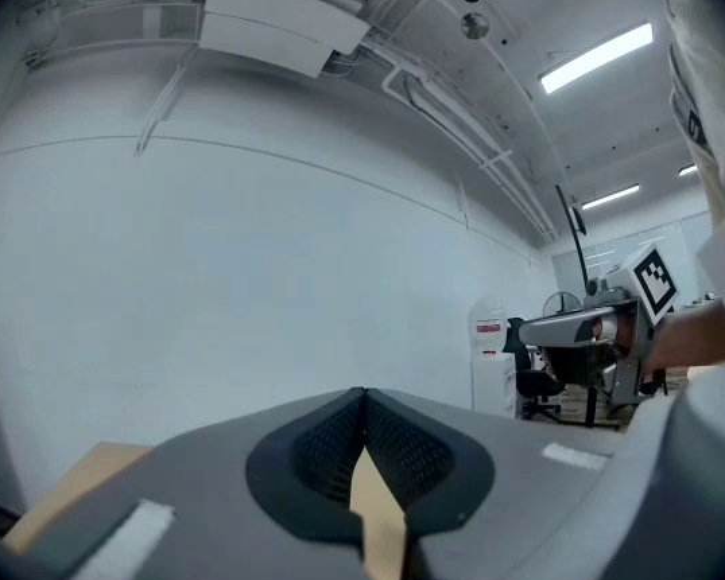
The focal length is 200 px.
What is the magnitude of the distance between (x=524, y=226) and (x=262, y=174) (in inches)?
189.27

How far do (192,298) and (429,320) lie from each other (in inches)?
51.30

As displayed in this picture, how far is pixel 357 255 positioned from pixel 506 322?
1347 mm

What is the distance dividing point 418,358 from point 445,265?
772mm

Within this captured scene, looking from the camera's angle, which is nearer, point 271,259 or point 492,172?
point 271,259

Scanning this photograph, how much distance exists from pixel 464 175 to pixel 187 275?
9.378 feet

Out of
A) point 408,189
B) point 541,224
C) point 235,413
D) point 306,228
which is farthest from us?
point 541,224

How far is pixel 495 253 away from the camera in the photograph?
86.38 inches

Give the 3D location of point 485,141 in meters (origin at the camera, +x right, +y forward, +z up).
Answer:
(1.118, 1.453, 1.356)

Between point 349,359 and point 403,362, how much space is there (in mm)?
362

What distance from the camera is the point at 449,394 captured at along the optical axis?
1309 millimetres

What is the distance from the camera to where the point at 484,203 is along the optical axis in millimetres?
2376

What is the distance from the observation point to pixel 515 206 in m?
3.469

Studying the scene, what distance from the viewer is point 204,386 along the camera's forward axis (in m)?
0.604

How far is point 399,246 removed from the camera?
129.3 centimetres

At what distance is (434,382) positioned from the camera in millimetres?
1244

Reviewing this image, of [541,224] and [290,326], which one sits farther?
[541,224]

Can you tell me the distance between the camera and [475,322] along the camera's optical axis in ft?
5.100

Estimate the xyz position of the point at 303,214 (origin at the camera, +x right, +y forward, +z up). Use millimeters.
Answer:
(-294, 972, 382)

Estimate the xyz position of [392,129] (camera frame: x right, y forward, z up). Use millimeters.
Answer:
(279, 1588, 1477)

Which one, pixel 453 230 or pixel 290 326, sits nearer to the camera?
pixel 290 326

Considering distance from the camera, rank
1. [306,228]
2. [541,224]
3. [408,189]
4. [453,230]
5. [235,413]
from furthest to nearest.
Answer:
[541,224], [453,230], [408,189], [306,228], [235,413]

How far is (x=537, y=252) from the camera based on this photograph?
12.183ft
